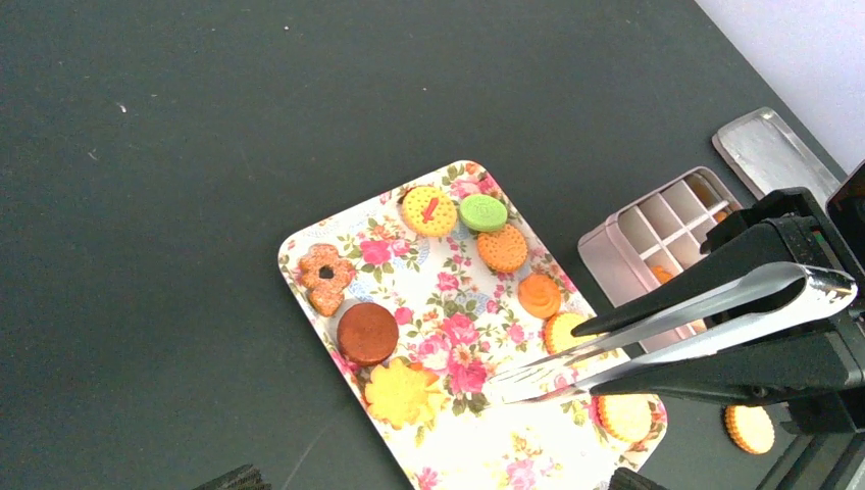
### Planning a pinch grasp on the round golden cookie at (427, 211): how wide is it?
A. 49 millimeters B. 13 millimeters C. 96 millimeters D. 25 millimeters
A

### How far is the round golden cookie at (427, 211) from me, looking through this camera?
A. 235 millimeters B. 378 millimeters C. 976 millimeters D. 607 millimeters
B

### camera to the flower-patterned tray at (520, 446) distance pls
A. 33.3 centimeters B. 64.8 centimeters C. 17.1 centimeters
A

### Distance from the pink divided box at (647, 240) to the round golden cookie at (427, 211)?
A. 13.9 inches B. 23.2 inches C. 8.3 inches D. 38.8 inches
C

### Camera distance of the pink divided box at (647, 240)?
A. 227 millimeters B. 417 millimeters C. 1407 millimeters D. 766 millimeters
B

